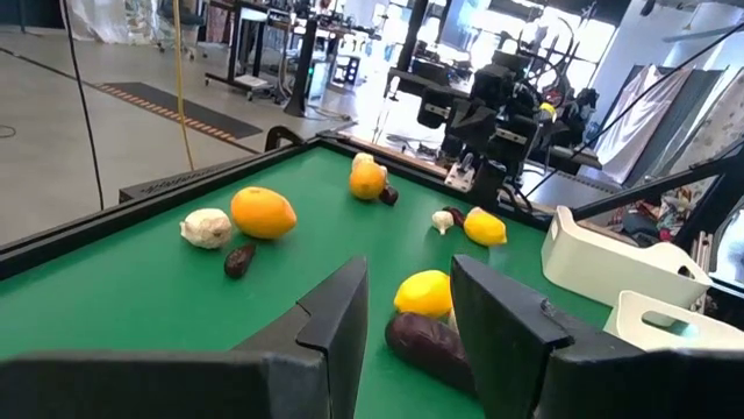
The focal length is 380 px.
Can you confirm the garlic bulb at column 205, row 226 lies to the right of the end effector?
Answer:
No.
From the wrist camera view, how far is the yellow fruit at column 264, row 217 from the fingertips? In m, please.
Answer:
It's 0.341 m.
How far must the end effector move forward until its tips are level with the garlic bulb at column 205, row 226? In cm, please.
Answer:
26.2 cm along the approach axis.
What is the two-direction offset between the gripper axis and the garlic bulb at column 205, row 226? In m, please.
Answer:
The sideways and vertical offset from the gripper's axis to the garlic bulb at column 205, row 226 is 0.186 m to the left and 0.089 m down.
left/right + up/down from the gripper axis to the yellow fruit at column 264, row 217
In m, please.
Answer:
It's 0.135 m to the left and 0.093 m down.
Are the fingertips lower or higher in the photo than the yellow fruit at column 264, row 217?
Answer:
The fingertips are lower in the photo.
